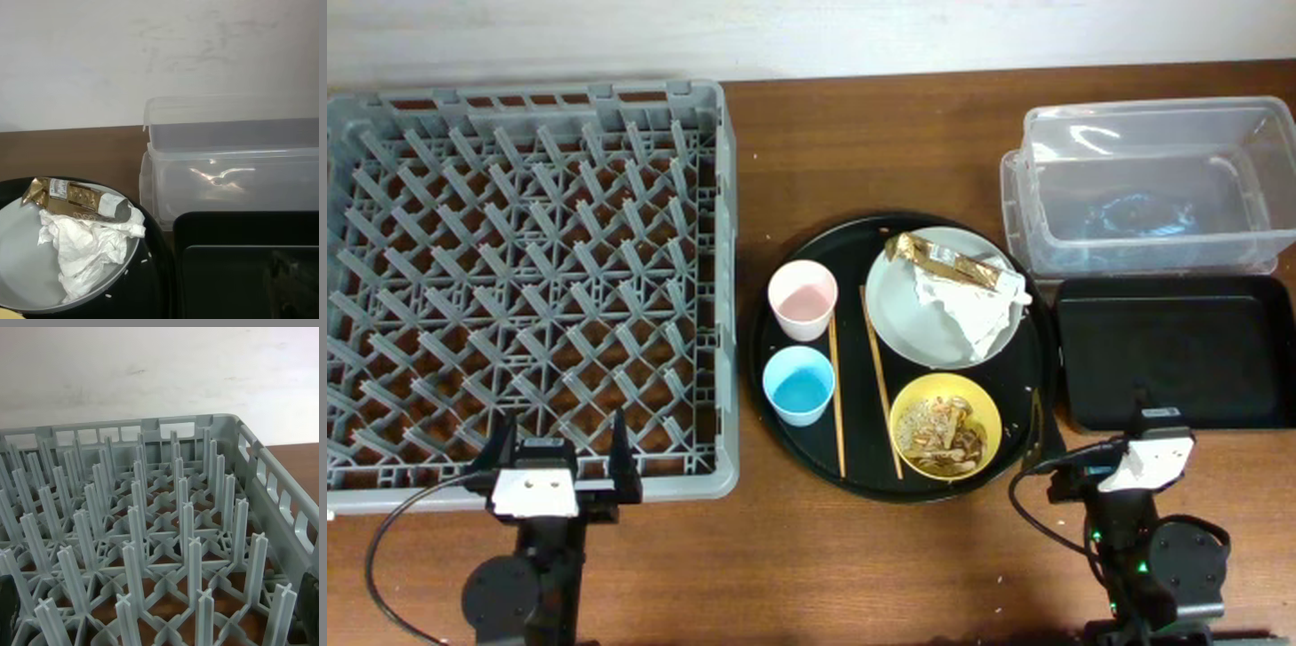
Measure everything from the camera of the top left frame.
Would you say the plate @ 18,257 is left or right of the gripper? Left!
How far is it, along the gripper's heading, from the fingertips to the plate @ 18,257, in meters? 0.171 m along the approach axis.
